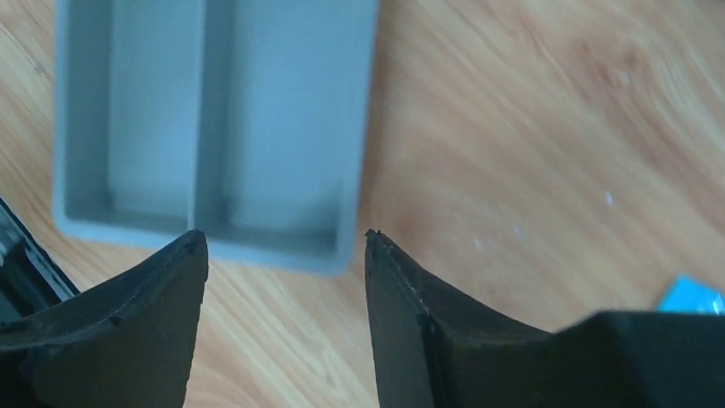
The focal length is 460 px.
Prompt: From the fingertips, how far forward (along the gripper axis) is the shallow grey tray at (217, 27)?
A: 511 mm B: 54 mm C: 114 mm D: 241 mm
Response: C

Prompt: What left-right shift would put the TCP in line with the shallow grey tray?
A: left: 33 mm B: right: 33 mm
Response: A

